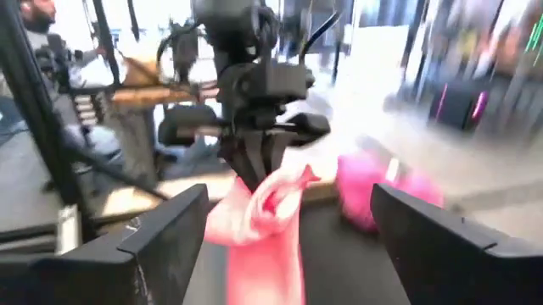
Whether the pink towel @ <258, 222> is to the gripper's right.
no
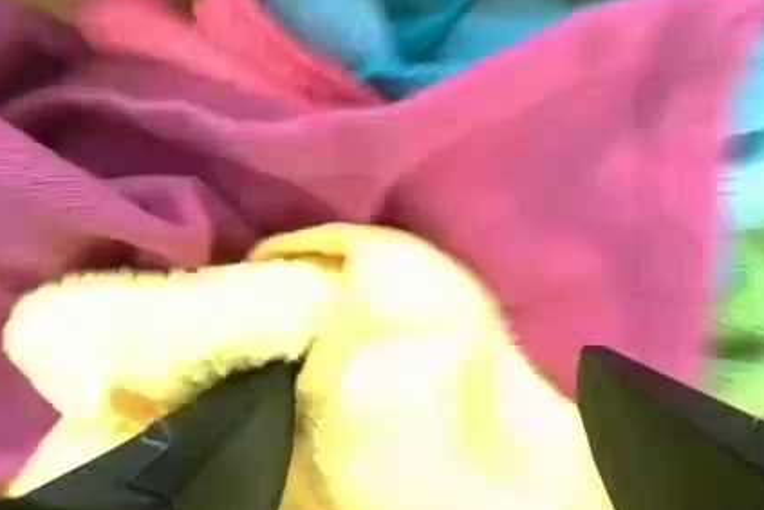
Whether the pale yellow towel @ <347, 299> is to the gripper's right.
no
